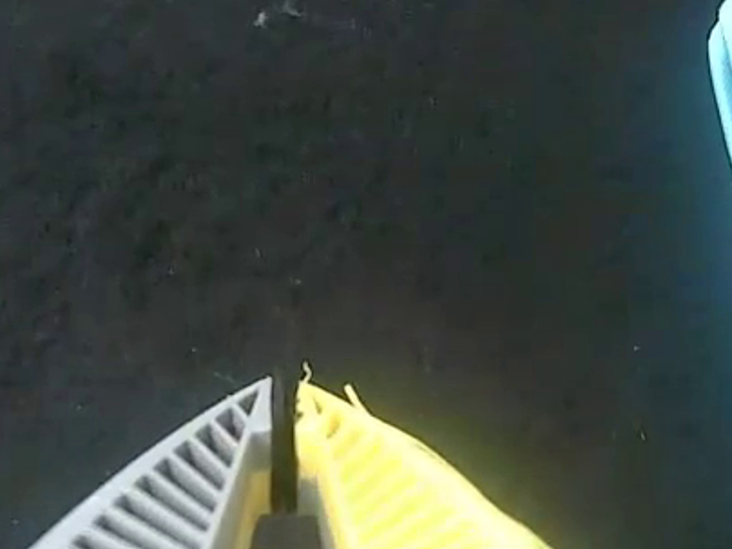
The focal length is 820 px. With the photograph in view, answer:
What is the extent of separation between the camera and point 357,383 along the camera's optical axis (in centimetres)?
21.1

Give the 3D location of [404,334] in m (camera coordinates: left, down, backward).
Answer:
(-0.010, 0.016, -0.219)

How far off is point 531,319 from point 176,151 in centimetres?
11.9

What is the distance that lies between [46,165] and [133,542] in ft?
0.600

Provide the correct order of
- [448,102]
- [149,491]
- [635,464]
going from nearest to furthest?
1. [149,491]
2. [635,464]
3. [448,102]

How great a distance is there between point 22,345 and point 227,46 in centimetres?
12.2

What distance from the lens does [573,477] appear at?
19.7 cm

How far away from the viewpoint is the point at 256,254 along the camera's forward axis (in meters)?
0.234

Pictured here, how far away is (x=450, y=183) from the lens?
247 millimetres

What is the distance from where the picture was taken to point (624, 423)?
20.5cm

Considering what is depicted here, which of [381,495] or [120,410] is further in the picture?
[120,410]

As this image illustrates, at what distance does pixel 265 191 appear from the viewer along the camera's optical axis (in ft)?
0.808

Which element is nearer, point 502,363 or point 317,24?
point 502,363

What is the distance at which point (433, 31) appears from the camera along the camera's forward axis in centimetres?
28.5

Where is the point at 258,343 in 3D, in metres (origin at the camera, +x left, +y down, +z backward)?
(0.029, 0.018, -0.218)

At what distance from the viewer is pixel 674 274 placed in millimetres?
230

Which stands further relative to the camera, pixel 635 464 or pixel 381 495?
pixel 635 464

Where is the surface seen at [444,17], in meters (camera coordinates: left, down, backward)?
(-0.027, -0.090, -0.289)

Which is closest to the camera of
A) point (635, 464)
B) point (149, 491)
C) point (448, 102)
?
point (149, 491)

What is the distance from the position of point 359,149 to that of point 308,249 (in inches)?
1.58

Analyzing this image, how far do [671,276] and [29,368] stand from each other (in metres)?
0.175

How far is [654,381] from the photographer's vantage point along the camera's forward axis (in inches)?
8.33

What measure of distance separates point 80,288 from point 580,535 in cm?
14.5
